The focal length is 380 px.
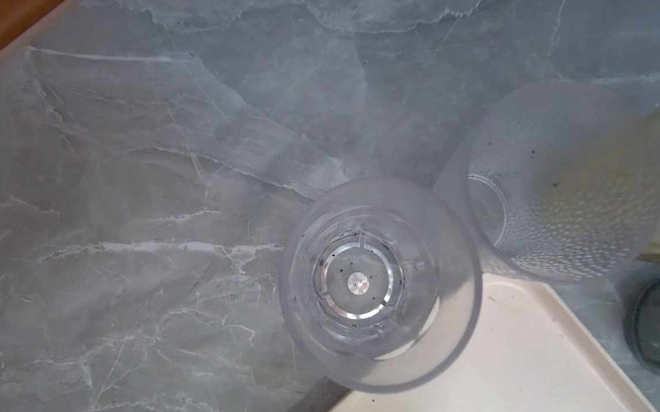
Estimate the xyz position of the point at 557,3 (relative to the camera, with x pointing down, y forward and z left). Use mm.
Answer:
(-124, 283, -149)

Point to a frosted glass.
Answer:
(537, 189)

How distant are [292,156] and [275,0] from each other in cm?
10.3

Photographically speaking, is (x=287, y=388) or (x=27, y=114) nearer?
(x=287, y=388)

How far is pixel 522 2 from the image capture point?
0.28m

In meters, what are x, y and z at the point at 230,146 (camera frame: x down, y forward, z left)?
(-0.036, 0.259, 0.068)

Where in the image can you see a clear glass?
(380, 285)

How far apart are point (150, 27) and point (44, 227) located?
147mm

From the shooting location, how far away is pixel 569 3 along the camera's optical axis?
28.4 cm

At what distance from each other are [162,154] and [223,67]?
69 millimetres

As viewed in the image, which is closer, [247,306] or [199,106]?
[247,306]

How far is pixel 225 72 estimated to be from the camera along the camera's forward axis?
26.7 cm

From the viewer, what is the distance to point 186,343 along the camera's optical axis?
236 mm

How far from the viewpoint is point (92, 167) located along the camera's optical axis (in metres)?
0.25

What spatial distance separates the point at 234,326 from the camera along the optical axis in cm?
23.9

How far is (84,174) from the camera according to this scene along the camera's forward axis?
25.2cm

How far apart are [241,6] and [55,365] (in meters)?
0.26

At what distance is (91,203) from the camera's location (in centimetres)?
24.9
